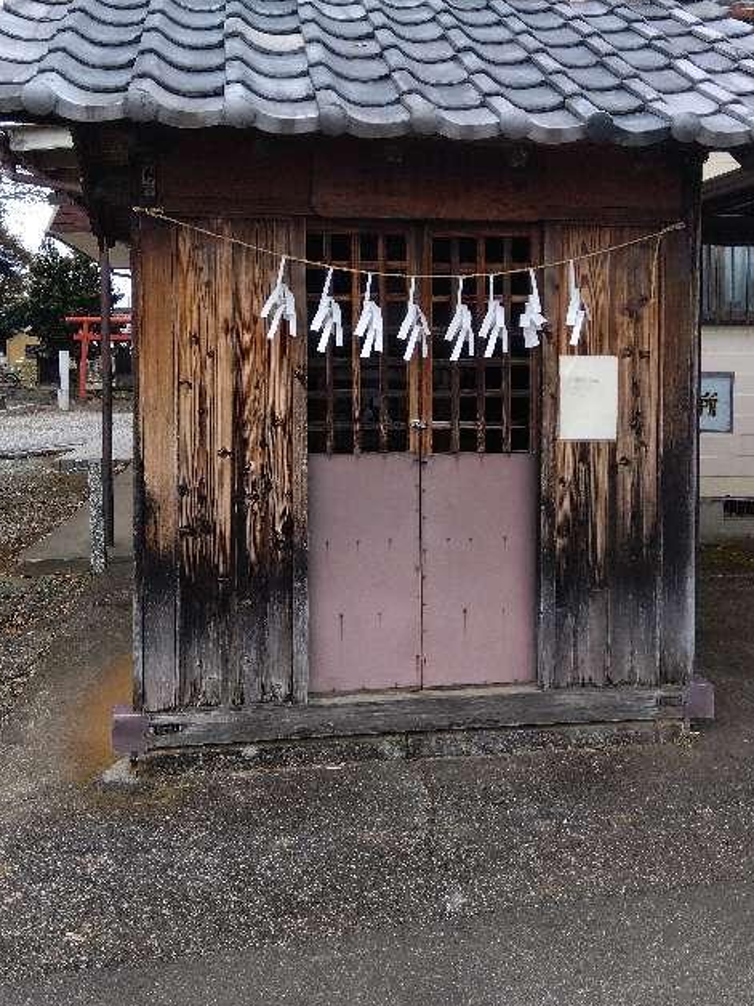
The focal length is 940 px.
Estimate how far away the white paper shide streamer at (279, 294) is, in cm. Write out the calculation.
Endpoints: (283, 256), (295, 336)
Actual size ≈ 39.8 cm
Size in the image = √((295 − 283)² + (336 − 256)²) = 81 px
Depth = focal length × actual size / size in the image = 940 × 39.8 / 81 = 461.9 cm
